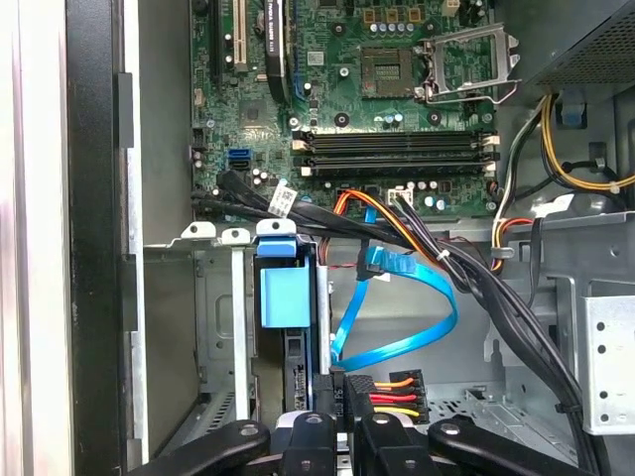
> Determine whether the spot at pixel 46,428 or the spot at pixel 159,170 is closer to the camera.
The spot at pixel 159,170
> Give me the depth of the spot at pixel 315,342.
Roughly 18.4 cm
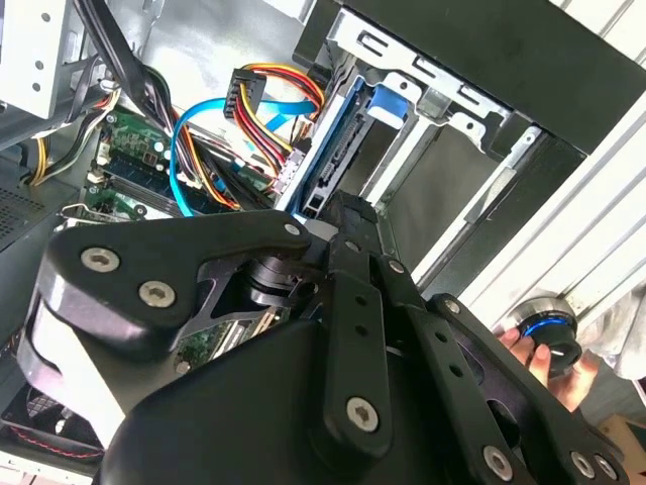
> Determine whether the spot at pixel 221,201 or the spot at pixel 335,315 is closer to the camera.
The spot at pixel 335,315
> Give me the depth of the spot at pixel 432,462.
Roughly 6.9 cm
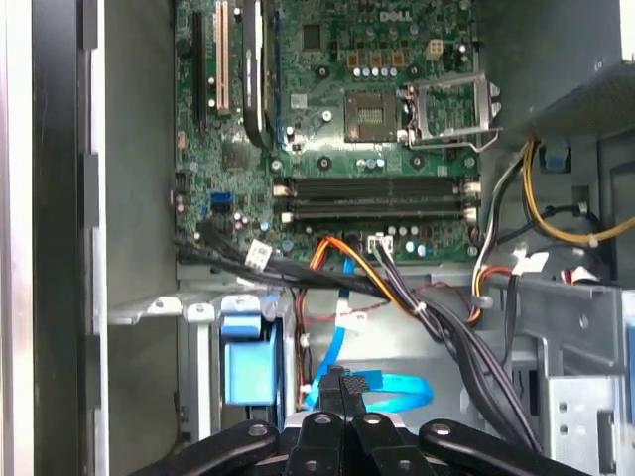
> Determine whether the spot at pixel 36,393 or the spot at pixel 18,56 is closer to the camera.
The spot at pixel 36,393
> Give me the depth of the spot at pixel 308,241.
Roughly 31.4 cm
